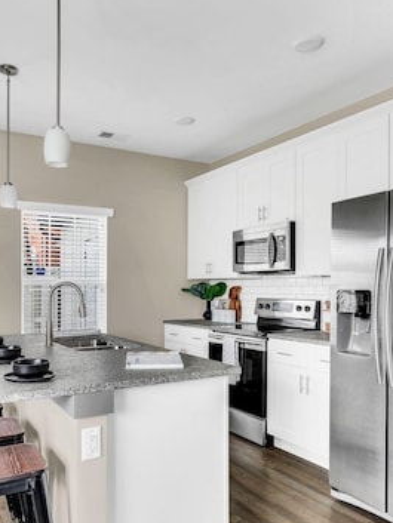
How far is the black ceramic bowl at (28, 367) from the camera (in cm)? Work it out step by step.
Opposite edges: (11, 371), (51, 371)
Real span ≈ 15.8 cm
Span in pixels = 51 - 11 = 40 px
Focal length ≈ 480 px
Distance = focal length * real span / span in pixels = 480 * 15.8 / 40 = 189.6 cm
